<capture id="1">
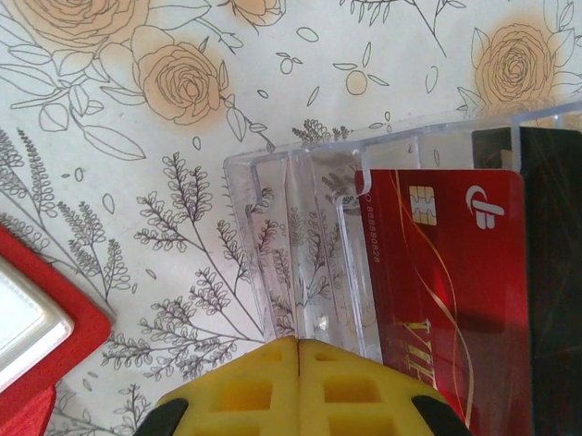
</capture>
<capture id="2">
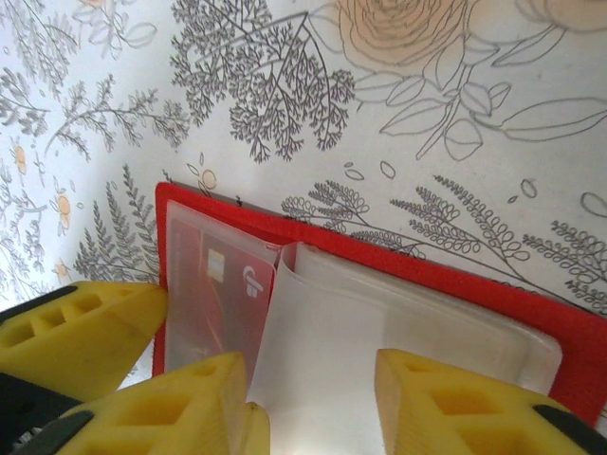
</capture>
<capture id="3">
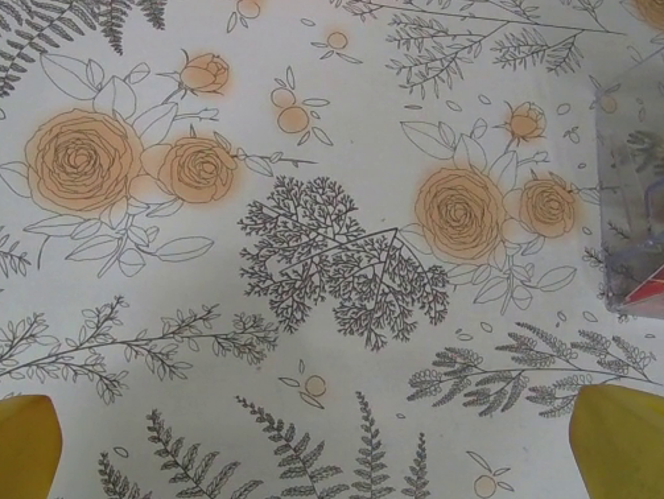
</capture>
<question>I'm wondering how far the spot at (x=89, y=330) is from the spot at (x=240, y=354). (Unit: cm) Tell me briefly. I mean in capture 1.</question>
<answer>Around 5.7 cm.</answer>
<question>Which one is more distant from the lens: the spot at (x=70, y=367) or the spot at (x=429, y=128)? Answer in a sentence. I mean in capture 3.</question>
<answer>I think the spot at (x=429, y=128).</answer>
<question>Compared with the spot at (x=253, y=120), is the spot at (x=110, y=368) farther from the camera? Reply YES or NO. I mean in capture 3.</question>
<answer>NO.</answer>
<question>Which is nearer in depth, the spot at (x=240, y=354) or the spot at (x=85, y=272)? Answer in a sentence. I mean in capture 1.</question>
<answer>The spot at (x=85, y=272) is closest.</answer>
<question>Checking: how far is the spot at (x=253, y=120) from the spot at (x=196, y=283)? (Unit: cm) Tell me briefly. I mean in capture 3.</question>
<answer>Estimated: 6.7 cm.</answer>
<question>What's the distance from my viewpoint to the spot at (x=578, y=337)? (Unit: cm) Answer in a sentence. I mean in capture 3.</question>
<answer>It's 21.6 cm away.</answer>
